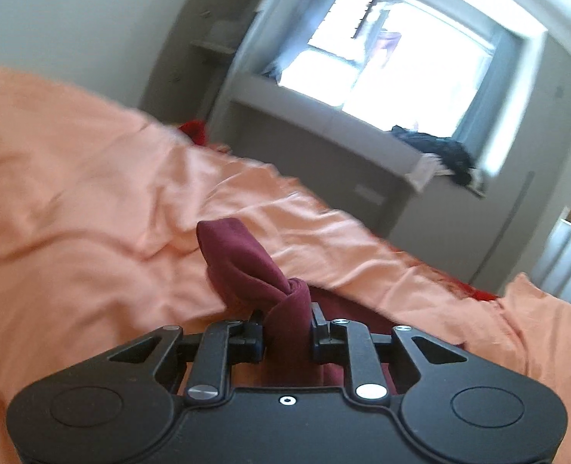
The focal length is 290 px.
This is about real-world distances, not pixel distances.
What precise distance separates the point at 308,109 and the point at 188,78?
103.7cm

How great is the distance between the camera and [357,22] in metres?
1.538

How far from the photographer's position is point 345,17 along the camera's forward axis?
6.543 ft

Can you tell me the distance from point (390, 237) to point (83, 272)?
1.821 m

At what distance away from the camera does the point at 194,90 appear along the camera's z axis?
209.8 cm

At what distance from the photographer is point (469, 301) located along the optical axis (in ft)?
2.180

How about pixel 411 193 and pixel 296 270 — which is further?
pixel 411 193

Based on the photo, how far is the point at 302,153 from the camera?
2.264 metres

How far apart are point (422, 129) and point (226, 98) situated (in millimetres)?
1656

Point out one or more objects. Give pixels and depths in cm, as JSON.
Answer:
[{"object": "orange bedsheet", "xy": [73, 191], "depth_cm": 31.4}, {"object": "maroon garment", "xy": [246, 267], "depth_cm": 14.5}]

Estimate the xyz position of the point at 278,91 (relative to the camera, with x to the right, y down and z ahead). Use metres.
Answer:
(-0.052, -0.911, 1.714)

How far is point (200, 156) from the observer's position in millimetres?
786

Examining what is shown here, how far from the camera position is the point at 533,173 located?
4.706 ft

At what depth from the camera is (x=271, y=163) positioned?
2.341 m

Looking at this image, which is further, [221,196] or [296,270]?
[221,196]

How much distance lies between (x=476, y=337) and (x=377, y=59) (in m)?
2.566

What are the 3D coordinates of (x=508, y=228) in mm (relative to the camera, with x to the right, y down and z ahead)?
(1564, -37, 1582)
